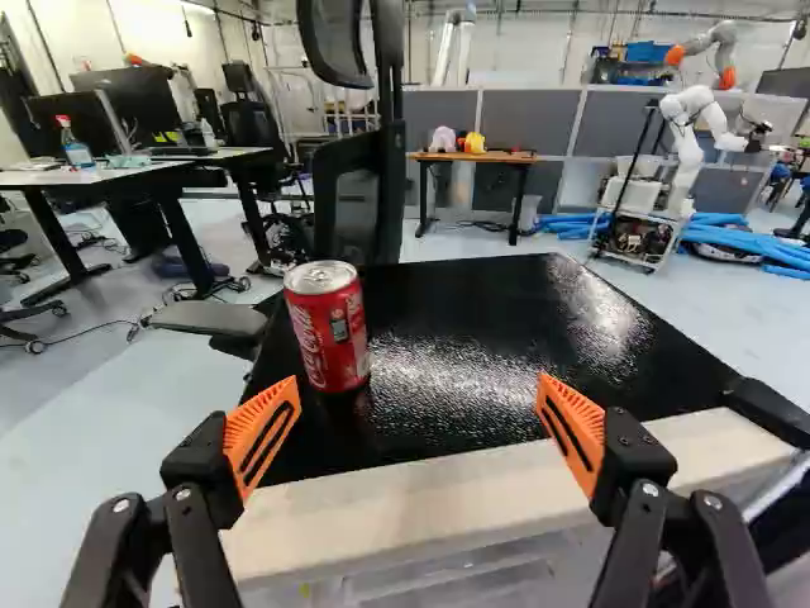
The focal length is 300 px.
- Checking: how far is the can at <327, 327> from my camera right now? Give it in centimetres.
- The depth is 23.1 cm.
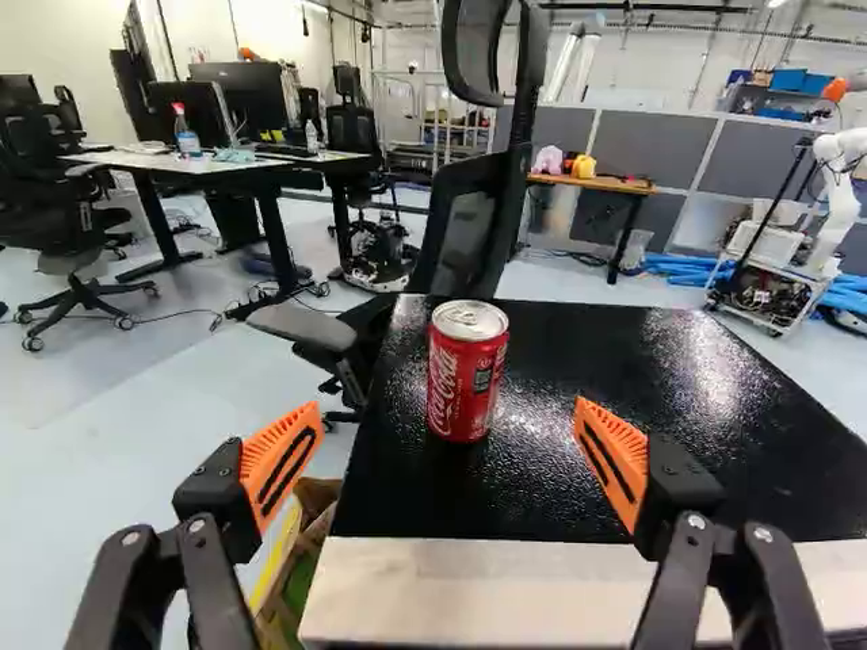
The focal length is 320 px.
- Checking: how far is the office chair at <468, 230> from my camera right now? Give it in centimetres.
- The depth is 62.2 cm.
